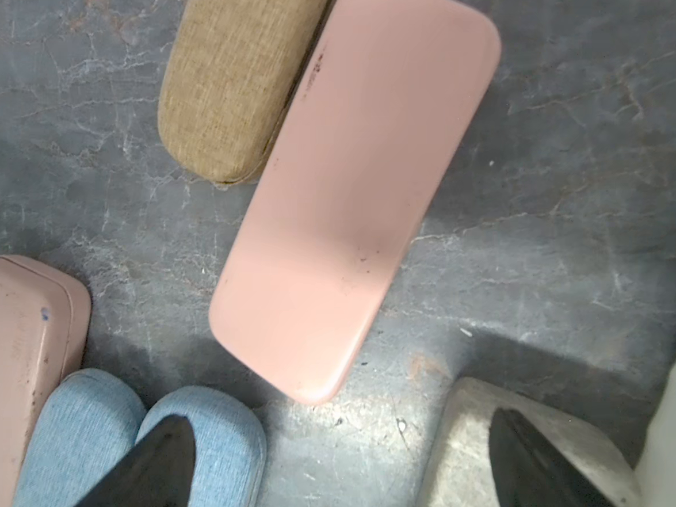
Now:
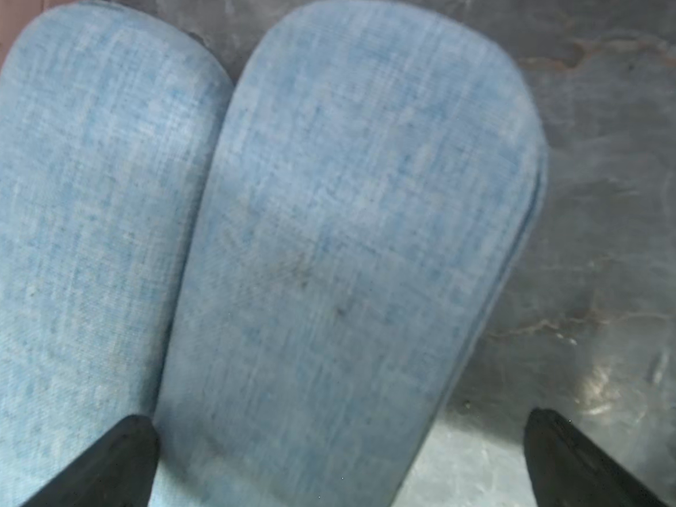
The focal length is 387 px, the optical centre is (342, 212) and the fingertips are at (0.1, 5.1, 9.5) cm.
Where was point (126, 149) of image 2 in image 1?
[89, 458]
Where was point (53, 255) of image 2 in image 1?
[56, 504]
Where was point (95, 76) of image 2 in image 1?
[79, 425]
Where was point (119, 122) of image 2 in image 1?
[87, 446]
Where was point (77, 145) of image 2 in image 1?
[70, 455]
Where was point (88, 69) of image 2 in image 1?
[77, 421]
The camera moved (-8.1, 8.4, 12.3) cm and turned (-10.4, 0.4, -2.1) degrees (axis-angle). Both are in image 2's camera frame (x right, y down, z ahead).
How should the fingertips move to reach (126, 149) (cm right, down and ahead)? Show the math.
Same point in image 1: (89, 458)
Lens distortion: small, but non-square pixels can throw off triangulation
Depth by eye ~ 8.0 cm
Right of the camera = (x - centre x) * depth / focal length = (126 - 342) * 8.0 / 387 = -4.5 cm
Down from the camera = (y - centre y) * depth / focal length = (149 - 212) * 8.0 / 387 = -1.3 cm
Offset = (right, down, depth) - fingertips = (-4.5, -1.3, 8.0) - (0.1, 5.1, 9.5) = (-4.6, -6.4, -1.5) cm
Would the fingertips close on that exact spot? no
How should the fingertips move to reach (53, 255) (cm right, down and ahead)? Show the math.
Same point in image 1: (56, 504)
Lens distortion: small, but non-square pixels can throw off triangulation
Depth by eye ~ 8.7 cm
Right of the camera = (x - centre x) * depth / focal length = (53 - 342) * 8.7 / 387 = -6.5 cm
Down from the camera = (y - centre y) * depth / focal length = (255 - 212) * 8.7 / 387 = 1.0 cm
Offset = (right, down, depth) - fingertips = (-6.5, 1.0, 8.7) - (0.1, 5.1, 9.5) = (-6.6, -4.1, -0.8) cm
Would the fingertips close on that exact spot? no
